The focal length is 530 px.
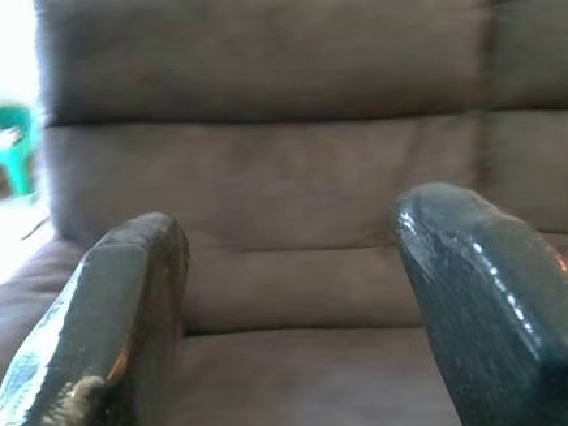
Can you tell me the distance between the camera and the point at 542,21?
31.51 inches

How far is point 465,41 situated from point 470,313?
806 mm

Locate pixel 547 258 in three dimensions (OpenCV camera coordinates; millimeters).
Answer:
(33, 6, 68)

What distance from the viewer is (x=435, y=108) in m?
0.816

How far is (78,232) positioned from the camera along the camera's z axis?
2.546 feet

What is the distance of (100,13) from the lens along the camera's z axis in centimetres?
75.6

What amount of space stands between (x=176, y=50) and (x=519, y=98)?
0.512 m

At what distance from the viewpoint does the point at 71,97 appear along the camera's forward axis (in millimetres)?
775

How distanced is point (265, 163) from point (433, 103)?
0.874 ft

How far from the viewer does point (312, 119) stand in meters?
0.799

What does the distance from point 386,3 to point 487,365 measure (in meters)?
0.782

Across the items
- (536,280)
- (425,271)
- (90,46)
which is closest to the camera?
(536,280)

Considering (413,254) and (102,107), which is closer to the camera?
(413,254)

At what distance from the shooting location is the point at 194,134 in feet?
2.585

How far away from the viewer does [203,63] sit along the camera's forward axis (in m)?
0.761

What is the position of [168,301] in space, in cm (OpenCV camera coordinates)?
(-1.7, 1.3, 7.6)

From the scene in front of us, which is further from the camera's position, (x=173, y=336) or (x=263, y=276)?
(x=263, y=276)

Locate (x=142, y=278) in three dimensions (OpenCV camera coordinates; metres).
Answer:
(-0.018, 0.008, 0.066)

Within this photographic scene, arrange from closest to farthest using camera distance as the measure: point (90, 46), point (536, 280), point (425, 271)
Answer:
point (536, 280) < point (425, 271) < point (90, 46)

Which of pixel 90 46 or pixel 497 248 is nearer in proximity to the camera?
pixel 497 248

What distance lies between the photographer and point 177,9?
2.481 ft

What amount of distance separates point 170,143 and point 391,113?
1.098 feet

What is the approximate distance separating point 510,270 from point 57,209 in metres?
0.813
